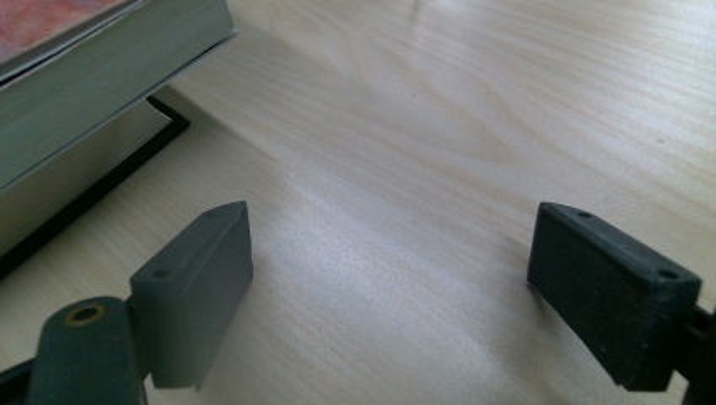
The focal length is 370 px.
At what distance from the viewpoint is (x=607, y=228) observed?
0.070 metres

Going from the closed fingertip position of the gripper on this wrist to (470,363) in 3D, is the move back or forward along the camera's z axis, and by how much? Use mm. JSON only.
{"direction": "back", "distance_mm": 21}

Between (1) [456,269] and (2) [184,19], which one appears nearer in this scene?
(2) [184,19]

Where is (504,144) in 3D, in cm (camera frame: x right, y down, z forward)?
(5.0, -2.0, 12.4)

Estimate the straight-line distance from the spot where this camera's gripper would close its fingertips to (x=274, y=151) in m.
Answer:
0.045

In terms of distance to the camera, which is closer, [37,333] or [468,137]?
[37,333]

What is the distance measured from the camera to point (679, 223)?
0.109 m

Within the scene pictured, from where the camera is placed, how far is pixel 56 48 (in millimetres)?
66

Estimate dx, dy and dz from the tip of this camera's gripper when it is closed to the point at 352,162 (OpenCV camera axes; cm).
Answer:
(-1.1, -1.9, 0.8)

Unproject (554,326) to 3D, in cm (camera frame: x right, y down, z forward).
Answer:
(5.1, 3.3, 9.5)

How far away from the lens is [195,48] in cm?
8.8

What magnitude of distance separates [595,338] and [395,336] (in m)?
0.045

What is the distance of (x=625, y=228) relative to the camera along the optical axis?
4.26 inches

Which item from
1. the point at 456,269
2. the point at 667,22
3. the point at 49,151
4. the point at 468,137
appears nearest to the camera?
the point at 49,151

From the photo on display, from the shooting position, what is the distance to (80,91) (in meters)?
0.074

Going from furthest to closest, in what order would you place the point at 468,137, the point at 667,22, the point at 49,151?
the point at 667,22 > the point at 468,137 > the point at 49,151

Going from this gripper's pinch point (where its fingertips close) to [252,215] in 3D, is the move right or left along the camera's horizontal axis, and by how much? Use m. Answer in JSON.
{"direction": "left", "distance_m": 0.041}

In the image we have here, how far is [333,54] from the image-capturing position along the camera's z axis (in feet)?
0.479

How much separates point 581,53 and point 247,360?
163 mm

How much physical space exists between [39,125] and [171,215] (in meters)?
0.045

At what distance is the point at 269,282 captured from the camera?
0.102 metres

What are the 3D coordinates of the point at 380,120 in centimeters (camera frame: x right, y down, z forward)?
(0.8, -2.9, 12.9)

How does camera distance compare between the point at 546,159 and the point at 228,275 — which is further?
the point at 546,159

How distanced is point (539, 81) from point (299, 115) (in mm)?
91

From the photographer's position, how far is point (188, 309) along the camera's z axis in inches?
2.42

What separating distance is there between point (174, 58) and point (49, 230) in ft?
0.224

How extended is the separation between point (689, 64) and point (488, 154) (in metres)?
0.095
